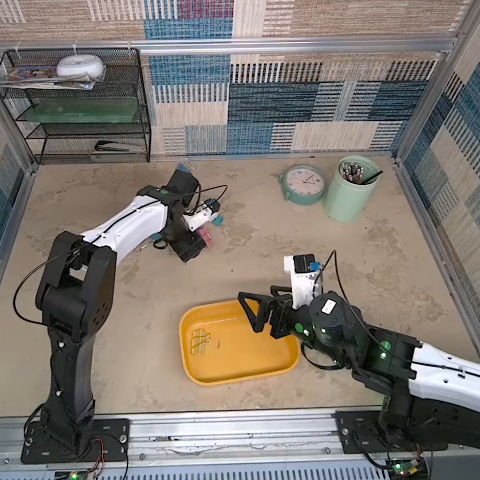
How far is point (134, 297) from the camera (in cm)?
93.9
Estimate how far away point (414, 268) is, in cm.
99.0
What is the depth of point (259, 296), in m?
0.670
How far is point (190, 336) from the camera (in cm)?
87.0
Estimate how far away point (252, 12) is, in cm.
90.9
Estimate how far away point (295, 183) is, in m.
1.122
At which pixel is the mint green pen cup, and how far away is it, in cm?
(346, 201), 103.3 cm
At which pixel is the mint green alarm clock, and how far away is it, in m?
(300, 184), 1.125 m
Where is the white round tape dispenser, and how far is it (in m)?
(75, 67), 0.910 m
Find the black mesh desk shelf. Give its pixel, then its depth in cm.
(87, 106), 109.3 cm
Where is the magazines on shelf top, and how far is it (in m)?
(41, 76), 0.933 m
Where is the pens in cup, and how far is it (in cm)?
(354, 173), 95.1 cm
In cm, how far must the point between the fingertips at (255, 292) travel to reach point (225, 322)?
17.6
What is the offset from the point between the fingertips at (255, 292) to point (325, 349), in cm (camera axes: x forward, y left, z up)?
-14.4, -9.1, -5.4
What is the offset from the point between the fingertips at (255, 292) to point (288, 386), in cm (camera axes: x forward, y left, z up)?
5.4, -7.7, -20.9
